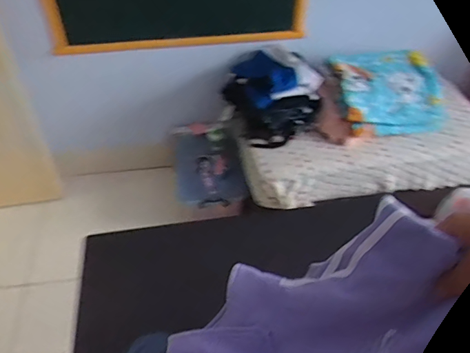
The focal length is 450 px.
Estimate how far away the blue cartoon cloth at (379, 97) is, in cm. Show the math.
Edges: (340, 92), (442, 92)
Actual span ~ 37.6 cm
Span in pixels = 442 - 340 = 102 px
Depth = focal length * actual span / span in pixels = 450 * 37.6 / 102 = 165.9 cm
